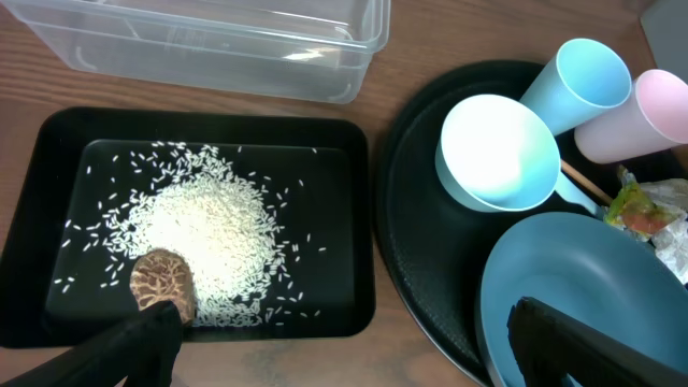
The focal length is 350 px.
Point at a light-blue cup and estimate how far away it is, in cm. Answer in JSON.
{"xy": [593, 69], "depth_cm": 34.5}
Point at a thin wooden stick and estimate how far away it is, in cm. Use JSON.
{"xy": [570, 170], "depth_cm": 37.7}
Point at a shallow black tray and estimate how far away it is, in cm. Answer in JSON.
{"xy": [87, 134], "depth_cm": 31.3}
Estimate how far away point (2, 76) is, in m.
0.33
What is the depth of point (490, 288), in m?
0.31
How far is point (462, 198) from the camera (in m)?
0.33
